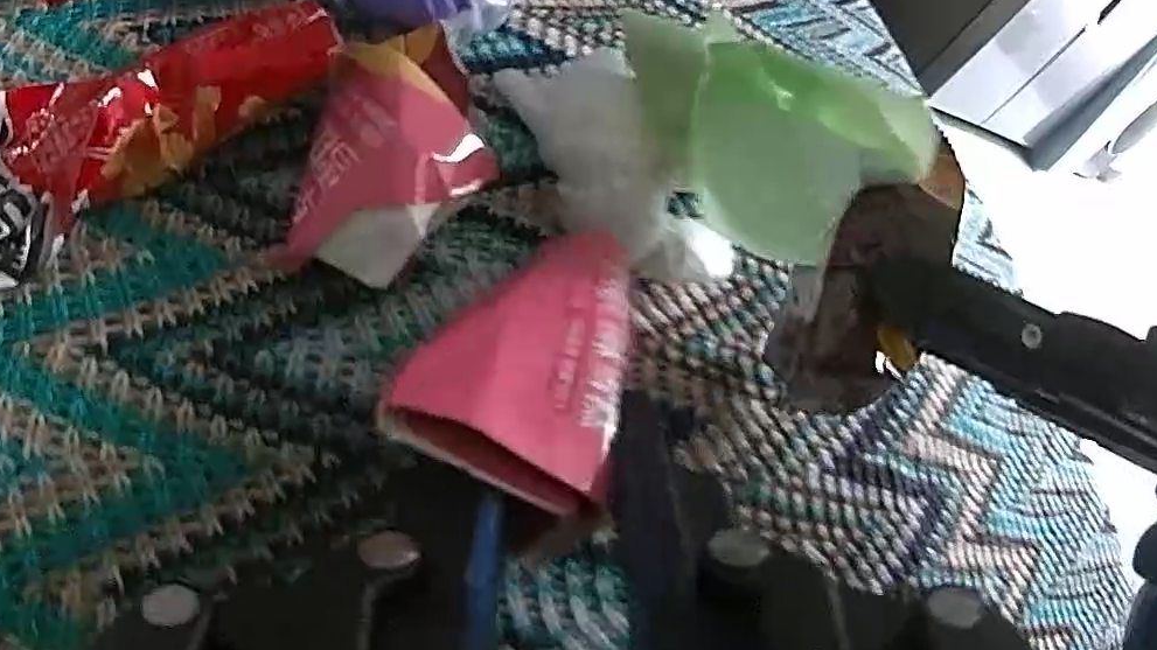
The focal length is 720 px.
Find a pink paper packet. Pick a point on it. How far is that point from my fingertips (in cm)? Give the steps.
Where the fingertips would meet: at (563, 410), depth ≈ 13.1 cm
Pink paper packet: at (395, 161), depth ≈ 12.7 cm
Forward = object depth - fingertip depth = 12.7 - 13.1 = -0.4 cm
Right of the fingertips ≈ -3.0 cm
Down from the fingertips ≈ -4.6 cm
Distance = √(forward² + right² + down²) = √((-0.4)² + (-3.0)² + (-4.6)²) = 5.5 cm
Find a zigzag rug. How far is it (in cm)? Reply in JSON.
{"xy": [154, 393], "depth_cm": 10.8}
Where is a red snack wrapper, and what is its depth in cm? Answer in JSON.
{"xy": [511, 393], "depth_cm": 10.0}
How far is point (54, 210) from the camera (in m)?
0.105
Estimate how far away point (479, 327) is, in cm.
10.9
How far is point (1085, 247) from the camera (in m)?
2.102
